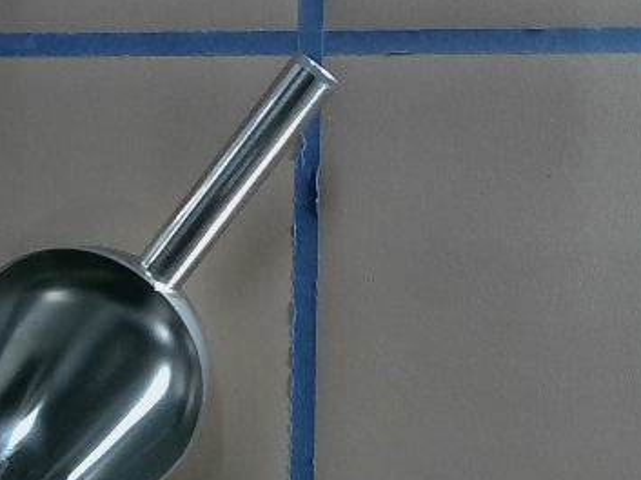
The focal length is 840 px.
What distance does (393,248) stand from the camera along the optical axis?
343 mm

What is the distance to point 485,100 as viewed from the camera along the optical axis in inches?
13.53

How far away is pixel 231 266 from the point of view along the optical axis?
1.131 ft

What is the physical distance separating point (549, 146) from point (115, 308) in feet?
0.596

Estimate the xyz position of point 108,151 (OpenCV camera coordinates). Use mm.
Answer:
(-89, -37, 347)

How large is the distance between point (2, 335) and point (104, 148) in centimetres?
8.9

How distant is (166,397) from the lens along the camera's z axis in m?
0.306

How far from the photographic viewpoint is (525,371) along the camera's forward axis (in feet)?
1.117

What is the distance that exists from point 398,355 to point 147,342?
0.102 m

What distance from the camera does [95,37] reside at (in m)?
0.348

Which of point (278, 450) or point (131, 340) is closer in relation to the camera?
point (131, 340)

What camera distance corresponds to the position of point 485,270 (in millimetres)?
342

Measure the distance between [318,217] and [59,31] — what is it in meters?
0.135

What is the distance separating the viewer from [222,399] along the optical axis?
1.126 feet

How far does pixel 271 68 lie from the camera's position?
346 millimetres

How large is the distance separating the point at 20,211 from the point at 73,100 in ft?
0.170

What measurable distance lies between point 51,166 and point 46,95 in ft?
0.099

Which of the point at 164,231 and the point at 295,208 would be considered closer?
the point at 164,231

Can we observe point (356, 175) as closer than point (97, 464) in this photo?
No

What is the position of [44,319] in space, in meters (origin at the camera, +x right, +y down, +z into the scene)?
(-0.102, 0.029, 0.304)

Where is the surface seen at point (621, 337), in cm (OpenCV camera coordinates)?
(11.9, 3.8, 34.0)
